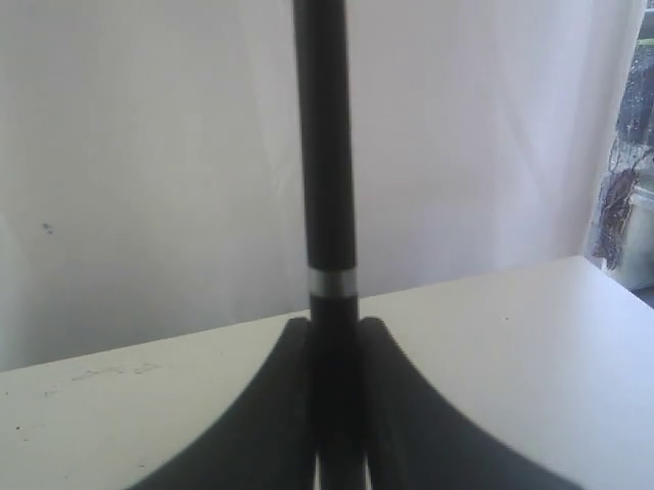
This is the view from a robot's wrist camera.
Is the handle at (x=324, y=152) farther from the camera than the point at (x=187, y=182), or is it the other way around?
point at (x=187, y=182)

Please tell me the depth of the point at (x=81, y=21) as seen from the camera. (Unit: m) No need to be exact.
0.42

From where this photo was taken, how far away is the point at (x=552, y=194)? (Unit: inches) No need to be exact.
23

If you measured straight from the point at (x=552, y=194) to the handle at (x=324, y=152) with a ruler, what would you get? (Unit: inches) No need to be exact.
22

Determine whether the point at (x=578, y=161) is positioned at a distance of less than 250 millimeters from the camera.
no

